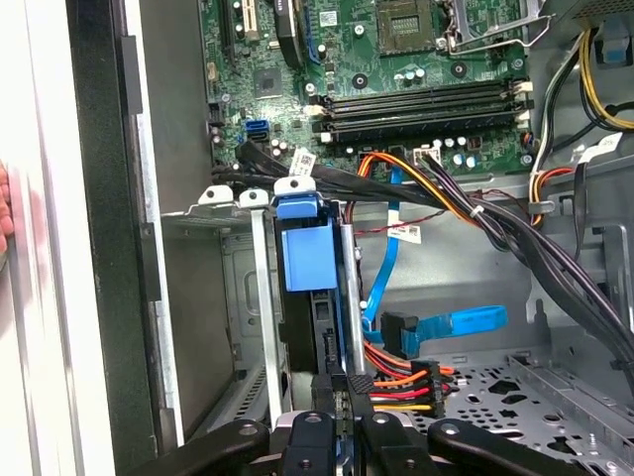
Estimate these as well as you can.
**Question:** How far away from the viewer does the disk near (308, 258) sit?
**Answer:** The distance from the camera to the disk near (308, 258) is 165 mm.

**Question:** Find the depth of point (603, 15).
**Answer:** The photo places point (603, 15) at a depth of 262 mm.

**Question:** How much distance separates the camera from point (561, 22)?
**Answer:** The camera depth at point (561, 22) is 263 mm.

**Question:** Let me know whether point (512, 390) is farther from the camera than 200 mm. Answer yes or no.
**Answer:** yes

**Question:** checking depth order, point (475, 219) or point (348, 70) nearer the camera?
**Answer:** Checking point (475, 219) against point (348, 70), the one with less depth is point (475, 219).

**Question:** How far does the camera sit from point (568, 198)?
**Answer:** In camera coordinates, point (568, 198) has a depth of 246 mm.

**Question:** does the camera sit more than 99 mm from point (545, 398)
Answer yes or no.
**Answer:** yes

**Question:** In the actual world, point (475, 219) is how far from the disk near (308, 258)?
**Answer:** The straight-line distance between point (475, 219) and the disk near (308, 258) is 130 mm.

